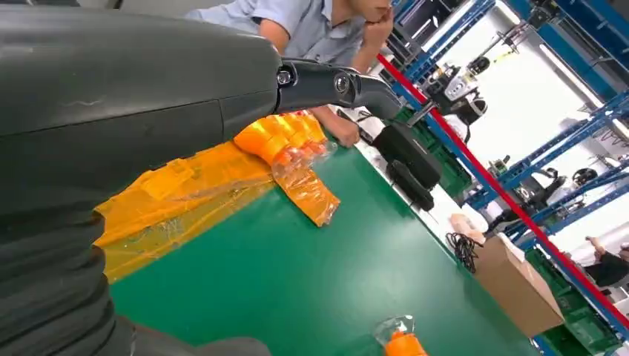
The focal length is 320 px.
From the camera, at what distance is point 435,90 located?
141.91 inches

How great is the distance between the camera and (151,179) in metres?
0.38

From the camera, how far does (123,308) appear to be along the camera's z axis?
262 millimetres
